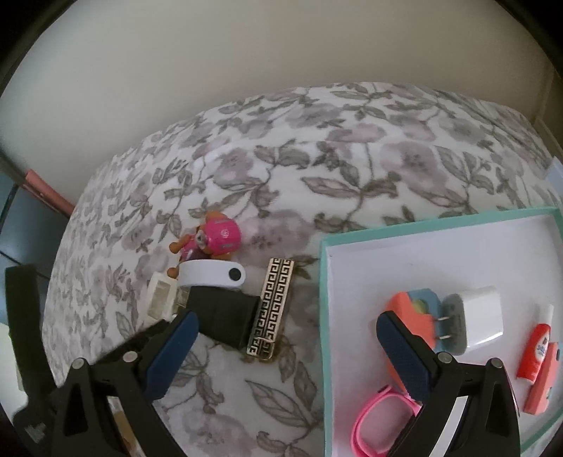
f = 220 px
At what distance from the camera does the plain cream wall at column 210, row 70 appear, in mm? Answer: Roughly 302 mm.
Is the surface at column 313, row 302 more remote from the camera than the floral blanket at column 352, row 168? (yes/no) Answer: no
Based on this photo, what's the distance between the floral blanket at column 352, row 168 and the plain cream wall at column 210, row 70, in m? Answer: 0.360 m or so.
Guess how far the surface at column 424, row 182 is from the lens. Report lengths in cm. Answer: Maybe 17.2 cm.
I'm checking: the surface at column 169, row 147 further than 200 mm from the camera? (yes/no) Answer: yes
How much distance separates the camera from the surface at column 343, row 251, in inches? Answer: The camera is 6.4 in from the surface at column 343, row 251.
